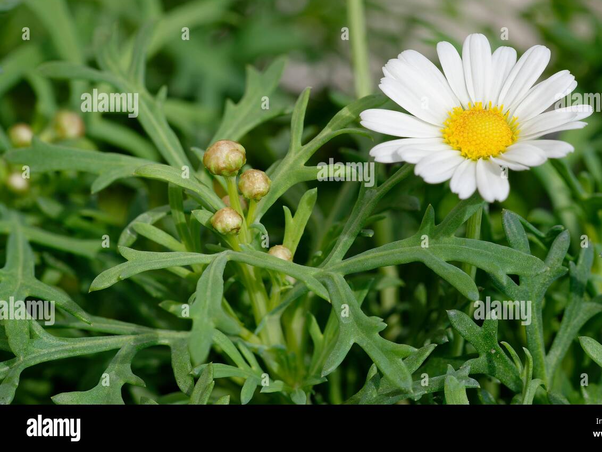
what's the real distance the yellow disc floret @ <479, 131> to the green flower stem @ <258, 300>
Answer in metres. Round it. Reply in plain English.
Measured point to point, the yellow disc floret @ <479, 131> and the green flower stem @ <258, 300> are 0.05 metres apart.
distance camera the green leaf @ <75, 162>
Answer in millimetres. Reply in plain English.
The range from the camera to the green leaf @ <75, 162> is 187 millimetres.
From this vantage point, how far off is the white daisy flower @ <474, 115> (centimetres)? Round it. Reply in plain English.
From the lens, the white daisy flower @ <474, 115> is about 17 centimetres away.
